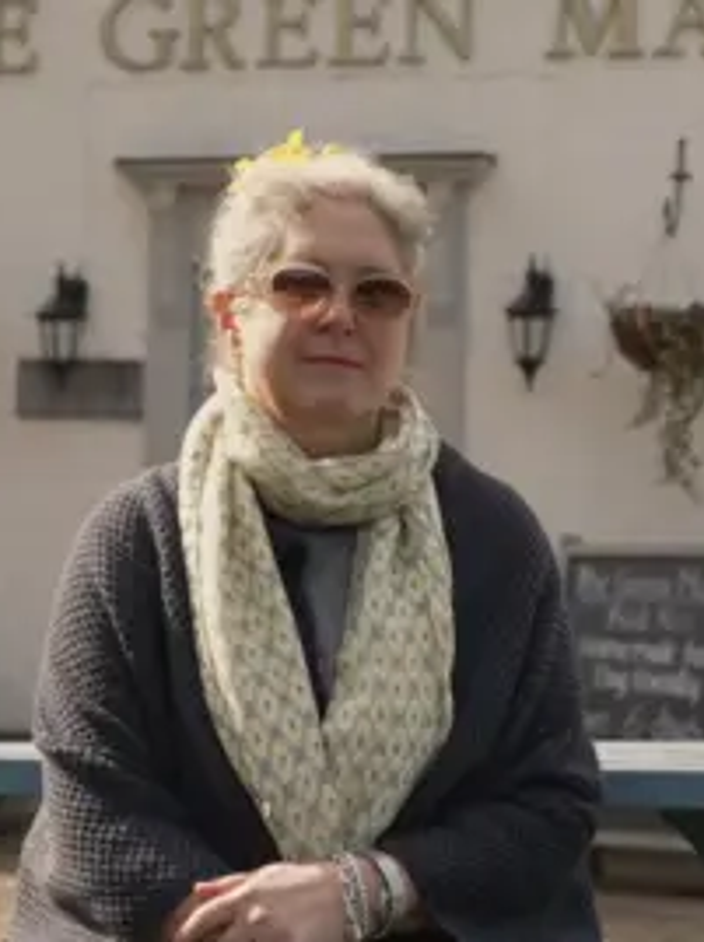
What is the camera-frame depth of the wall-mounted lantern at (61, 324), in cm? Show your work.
Edge pixels: (81, 274), (58, 385)
True span across the line of sight ≈ 38.2 cm
Span in the image = √((81 - 58)² + (385 - 274)²) = 113 px
Focal length ≈ 2820 px
Depth = focal length · true span / span in the image = 2820 · 38.2 / 113 = 953.3 cm
